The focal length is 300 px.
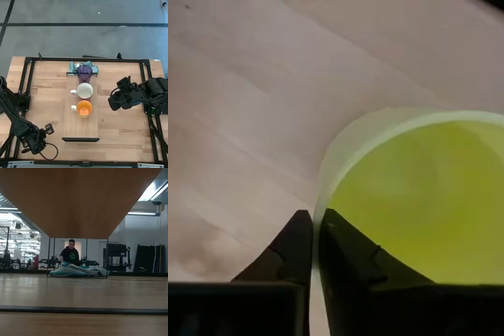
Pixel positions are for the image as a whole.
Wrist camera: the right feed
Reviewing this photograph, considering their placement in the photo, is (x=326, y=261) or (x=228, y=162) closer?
(x=326, y=261)

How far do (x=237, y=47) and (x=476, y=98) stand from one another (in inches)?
5.33

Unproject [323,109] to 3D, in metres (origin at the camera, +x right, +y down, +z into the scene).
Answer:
(-0.008, -0.034, 0.176)

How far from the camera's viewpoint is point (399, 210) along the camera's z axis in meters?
0.170

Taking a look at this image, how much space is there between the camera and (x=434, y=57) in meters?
0.172

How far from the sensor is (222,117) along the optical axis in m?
0.177

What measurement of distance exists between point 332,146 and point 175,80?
0.104 meters

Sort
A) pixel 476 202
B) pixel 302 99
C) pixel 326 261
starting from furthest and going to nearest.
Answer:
pixel 302 99, pixel 476 202, pixel 326 261

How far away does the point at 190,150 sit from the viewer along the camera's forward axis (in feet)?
0.593

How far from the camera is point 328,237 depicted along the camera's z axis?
0.083 metres

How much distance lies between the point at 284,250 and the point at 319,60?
0.423ft

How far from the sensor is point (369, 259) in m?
0.069

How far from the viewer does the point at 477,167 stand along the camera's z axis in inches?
5.82

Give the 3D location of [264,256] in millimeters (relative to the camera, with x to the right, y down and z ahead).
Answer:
(-16, 20, 67)

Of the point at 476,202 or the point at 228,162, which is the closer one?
the point at 476,202

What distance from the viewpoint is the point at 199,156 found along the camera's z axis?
18.1 cm

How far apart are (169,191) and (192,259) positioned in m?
0.049
